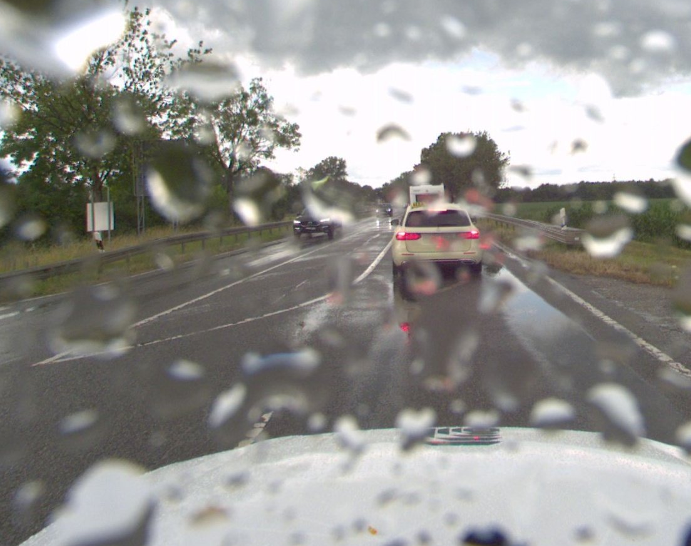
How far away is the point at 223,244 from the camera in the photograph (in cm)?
2695

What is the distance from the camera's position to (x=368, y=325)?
7.73 metres

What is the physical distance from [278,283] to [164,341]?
4.77 metres

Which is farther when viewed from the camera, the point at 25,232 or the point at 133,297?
the point at 25,232

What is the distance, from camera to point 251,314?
9.05m

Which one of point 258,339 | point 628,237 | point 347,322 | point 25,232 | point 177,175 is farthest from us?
point 25,232

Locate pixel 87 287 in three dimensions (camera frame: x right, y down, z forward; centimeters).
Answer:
(-556, 22, 1469)

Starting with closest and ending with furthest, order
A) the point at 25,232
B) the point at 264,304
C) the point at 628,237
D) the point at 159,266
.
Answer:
the point at 264,304 < the point at 159,266 < the point at 628,237 < the point at 25,232

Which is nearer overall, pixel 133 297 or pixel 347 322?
pixel 347 322

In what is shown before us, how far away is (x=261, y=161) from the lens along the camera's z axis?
4338 cm

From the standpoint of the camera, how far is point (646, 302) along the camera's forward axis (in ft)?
27.1

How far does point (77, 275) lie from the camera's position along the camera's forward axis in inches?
676

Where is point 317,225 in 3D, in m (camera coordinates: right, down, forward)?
(-1.24, -2.43, 30.72)

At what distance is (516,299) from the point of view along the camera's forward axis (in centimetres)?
892

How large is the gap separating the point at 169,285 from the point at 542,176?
914 centimetres

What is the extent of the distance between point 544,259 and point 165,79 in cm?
2175

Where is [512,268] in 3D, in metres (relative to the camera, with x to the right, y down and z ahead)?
(3.60, -0.07, 12.60)

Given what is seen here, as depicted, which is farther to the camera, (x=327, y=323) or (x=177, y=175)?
(x=177, y=175)

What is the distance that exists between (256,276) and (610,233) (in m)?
25.0

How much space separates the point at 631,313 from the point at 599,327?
3.40ft

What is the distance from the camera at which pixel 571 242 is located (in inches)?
558

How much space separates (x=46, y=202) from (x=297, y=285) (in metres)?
39.6

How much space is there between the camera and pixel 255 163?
4335 centimetres
